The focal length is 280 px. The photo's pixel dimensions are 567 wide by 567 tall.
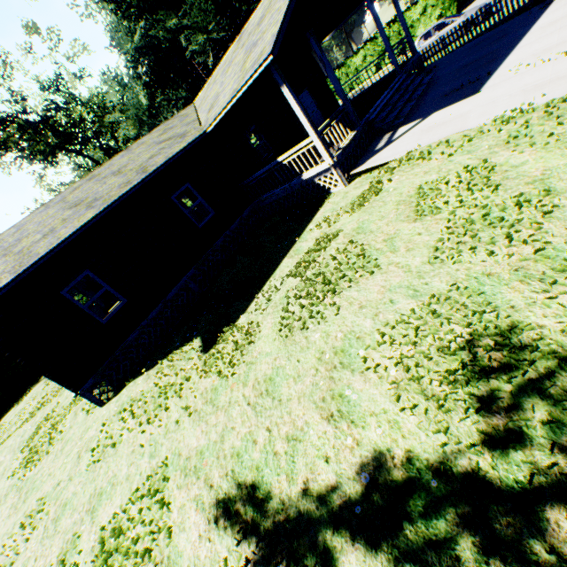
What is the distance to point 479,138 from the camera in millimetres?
6332

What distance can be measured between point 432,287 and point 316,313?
200 cm

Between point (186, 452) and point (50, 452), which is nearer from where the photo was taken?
point (186, 452)

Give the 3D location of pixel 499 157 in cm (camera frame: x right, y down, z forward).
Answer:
(403, -236, 529)

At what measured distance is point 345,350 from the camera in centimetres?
435

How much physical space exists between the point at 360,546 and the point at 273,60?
10.6 m

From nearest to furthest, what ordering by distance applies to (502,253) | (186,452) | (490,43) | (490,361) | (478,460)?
(478,460), (490,361), (502,253), (186,452), (490,43)

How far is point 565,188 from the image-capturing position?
3.96m

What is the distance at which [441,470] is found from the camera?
2619 millimetres

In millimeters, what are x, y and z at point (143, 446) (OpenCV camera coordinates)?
(-2911, 3391, 5914)

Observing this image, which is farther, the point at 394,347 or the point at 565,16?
the point at 565,16

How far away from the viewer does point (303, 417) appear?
3980 millimetres

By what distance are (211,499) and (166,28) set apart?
210ft

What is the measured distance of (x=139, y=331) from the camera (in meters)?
10.2

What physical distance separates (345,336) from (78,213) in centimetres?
967

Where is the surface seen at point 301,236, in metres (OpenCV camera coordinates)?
(0.60, -1.54, 9.41)

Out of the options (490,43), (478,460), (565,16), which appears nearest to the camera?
(478,460)

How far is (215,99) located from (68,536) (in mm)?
13769

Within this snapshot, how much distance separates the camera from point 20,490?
29.2ft

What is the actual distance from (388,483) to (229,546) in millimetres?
2065

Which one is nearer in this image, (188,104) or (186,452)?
(186,452)

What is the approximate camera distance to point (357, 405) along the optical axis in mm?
3625

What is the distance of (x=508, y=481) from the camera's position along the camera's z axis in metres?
2.37
